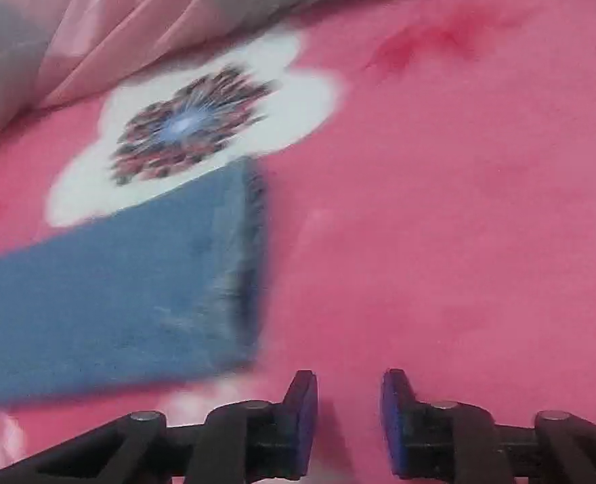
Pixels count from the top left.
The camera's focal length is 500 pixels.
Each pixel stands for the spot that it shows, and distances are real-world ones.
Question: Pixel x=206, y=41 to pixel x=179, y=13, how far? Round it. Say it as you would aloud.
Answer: Four centimetres

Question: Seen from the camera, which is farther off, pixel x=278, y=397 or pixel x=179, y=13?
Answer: Pixel x=179, y=13

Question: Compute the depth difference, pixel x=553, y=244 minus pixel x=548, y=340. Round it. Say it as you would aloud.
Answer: Three centimetres

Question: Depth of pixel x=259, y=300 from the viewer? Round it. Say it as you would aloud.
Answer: Twenty-one centimetres

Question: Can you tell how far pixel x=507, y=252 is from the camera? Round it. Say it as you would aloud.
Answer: Nineteen centimetres

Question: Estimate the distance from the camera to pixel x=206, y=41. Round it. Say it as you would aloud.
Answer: Forty-four centimetres

